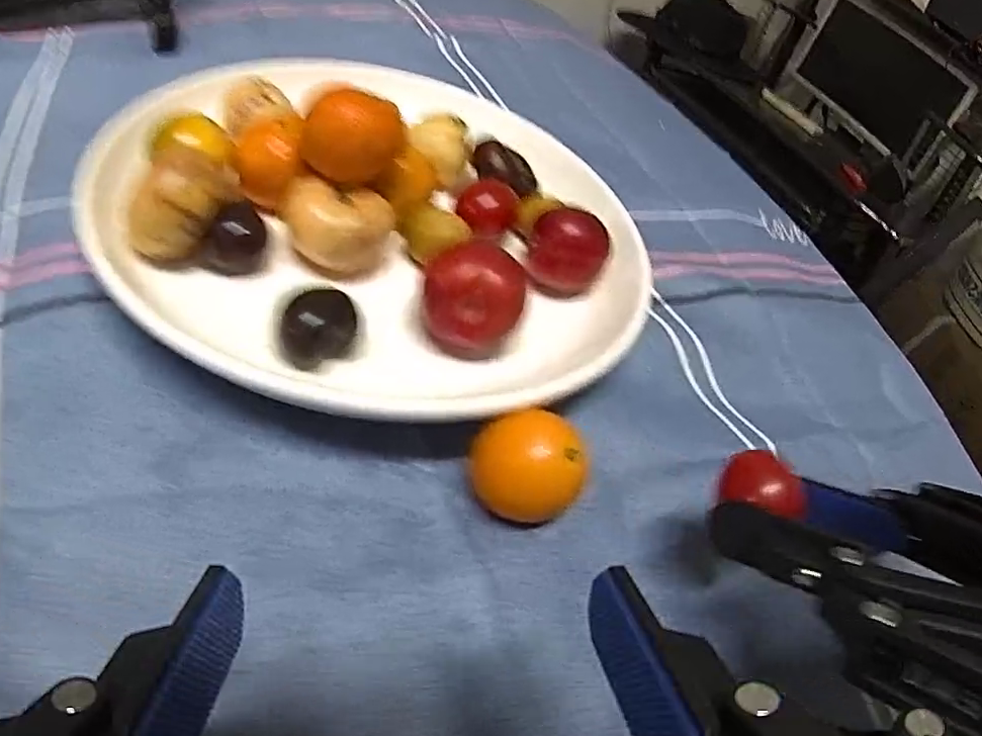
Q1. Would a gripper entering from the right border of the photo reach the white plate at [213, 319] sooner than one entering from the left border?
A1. no

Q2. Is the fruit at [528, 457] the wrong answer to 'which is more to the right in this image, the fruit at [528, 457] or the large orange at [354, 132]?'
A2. no

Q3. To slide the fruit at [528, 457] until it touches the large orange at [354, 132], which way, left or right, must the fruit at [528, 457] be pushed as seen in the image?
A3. left

